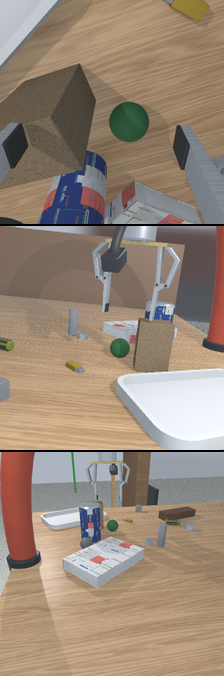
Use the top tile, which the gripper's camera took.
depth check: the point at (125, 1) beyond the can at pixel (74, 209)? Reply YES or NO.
NO
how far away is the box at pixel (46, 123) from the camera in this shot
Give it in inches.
4.3
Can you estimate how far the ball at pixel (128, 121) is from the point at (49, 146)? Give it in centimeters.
8.2
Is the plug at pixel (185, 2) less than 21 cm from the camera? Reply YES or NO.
YES
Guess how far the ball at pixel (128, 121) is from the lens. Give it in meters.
0.178
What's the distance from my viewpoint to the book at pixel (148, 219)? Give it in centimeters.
28.2
